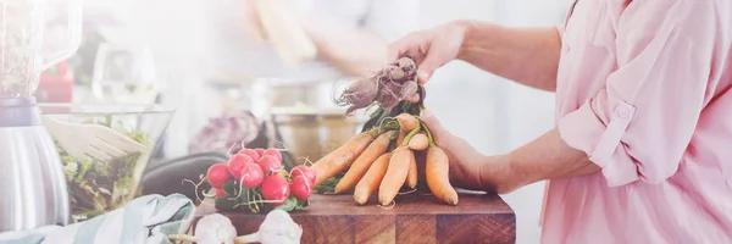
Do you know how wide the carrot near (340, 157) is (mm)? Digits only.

33

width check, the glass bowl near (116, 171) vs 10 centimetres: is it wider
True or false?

True

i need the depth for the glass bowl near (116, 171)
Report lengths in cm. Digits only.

173.6

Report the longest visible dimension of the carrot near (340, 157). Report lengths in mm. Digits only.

133

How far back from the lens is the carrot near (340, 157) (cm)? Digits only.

175.1

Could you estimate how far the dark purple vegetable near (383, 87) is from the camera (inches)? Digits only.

68.4

